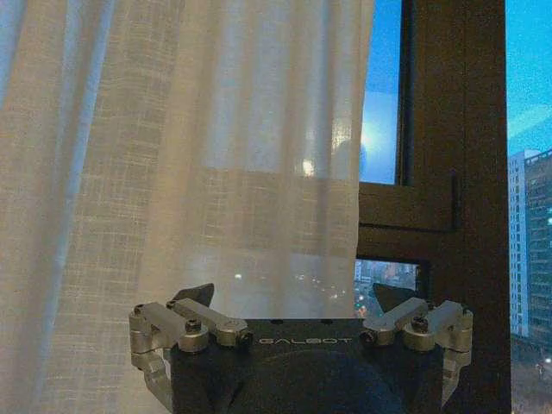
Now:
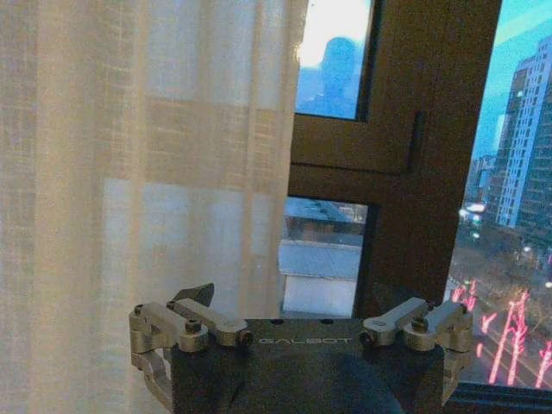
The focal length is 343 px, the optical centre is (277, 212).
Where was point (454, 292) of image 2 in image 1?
hidden
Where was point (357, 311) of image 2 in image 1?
hidden
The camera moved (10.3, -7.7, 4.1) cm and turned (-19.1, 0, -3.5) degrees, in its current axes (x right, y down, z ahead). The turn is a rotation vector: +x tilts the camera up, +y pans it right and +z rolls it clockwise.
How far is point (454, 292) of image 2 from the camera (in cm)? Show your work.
In image 1: hidden, so can't triangulate
Depth by eye: about 61.9 cm
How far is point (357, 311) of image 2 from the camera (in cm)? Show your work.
In image 1: hidden, so can't triangulate
Depth by eye: about 56.2 cm
